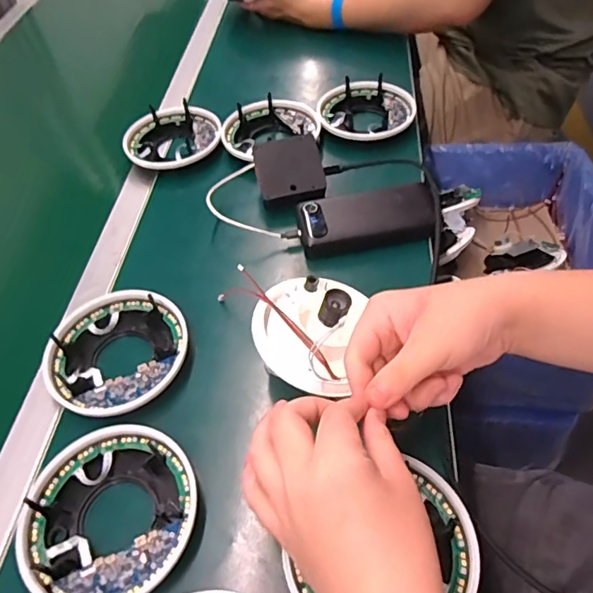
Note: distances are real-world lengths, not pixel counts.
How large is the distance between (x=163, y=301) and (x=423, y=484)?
293mm

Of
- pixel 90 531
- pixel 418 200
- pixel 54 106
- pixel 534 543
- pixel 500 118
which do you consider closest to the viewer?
pixel 90 531

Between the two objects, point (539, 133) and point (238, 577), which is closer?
point (238, 577)

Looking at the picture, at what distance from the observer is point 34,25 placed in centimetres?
118.8

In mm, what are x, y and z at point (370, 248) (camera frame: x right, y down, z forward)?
(81, -53, 548)

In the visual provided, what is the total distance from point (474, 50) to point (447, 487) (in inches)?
33.52

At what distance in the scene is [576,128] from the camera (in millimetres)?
1789

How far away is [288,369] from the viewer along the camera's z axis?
1.320 ft

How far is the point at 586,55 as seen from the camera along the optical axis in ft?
2.88

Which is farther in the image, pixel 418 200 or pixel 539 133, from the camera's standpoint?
pixel 539 133

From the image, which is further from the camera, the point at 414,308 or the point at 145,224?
the point at 145,224

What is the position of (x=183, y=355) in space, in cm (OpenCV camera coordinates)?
(-10.6, 5.5, 46.7)

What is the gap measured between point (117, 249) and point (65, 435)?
0.755 ft

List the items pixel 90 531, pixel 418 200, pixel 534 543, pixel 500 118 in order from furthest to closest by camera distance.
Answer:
1. pixel 500 118
2. pixel 418 200
3. pixel 534 543
4. pixel 90 531

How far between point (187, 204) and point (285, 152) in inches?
5.73

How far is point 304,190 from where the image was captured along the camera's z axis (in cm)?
57.5

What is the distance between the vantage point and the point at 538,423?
0.83 meters

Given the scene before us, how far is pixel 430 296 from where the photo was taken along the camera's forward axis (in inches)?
13.63

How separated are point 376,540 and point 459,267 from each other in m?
0.69

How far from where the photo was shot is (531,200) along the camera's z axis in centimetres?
94.8

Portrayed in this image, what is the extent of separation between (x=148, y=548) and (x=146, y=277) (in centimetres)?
28.1

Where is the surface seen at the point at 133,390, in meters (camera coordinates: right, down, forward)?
(-0.147, 0.084, 0.446)

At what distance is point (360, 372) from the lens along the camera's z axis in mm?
350
